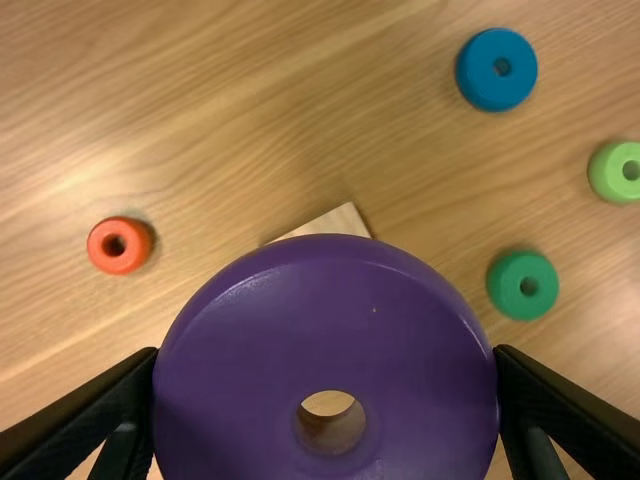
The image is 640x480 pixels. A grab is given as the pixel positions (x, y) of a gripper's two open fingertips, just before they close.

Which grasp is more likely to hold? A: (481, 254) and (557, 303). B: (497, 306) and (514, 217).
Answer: A

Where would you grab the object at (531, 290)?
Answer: [[509, 329], [524, 239]]

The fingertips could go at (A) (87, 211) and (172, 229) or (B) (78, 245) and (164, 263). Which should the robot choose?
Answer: B

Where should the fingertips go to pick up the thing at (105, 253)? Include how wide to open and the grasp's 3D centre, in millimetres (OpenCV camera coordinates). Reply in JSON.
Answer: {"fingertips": [[122, 204], [124, 287]], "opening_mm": 63, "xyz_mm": [-153, 6, 298]}

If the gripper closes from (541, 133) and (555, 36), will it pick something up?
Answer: No

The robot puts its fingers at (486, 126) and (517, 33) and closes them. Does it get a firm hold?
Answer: Yes

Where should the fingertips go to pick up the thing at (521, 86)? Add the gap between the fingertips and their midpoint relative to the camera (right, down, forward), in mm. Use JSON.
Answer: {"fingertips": [[458, 33], [521, 116]], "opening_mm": 89, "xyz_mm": [142, -139, 331]}

